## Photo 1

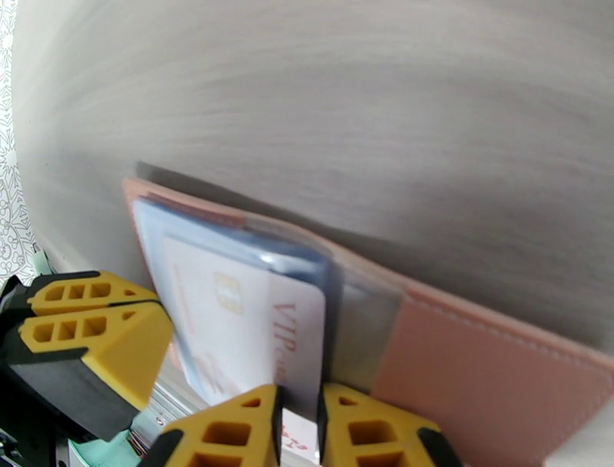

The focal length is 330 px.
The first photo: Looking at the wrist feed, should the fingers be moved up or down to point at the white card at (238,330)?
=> up
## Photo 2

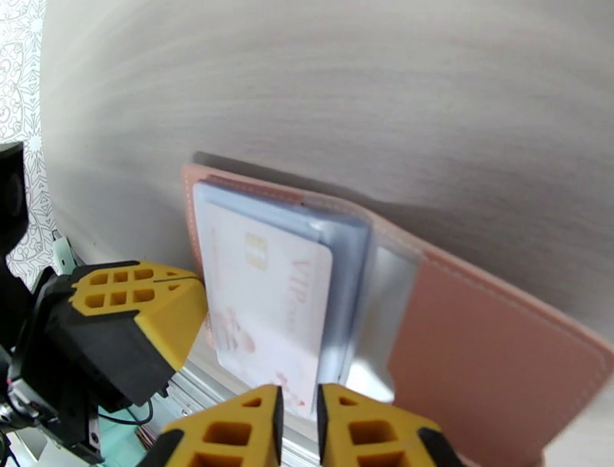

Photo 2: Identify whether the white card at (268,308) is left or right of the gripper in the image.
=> left
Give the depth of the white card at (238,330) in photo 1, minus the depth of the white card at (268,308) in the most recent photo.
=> -2.1cm
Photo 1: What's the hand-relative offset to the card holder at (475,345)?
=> right: 3.3cm; up: 3.9cm; back: 1.7cm
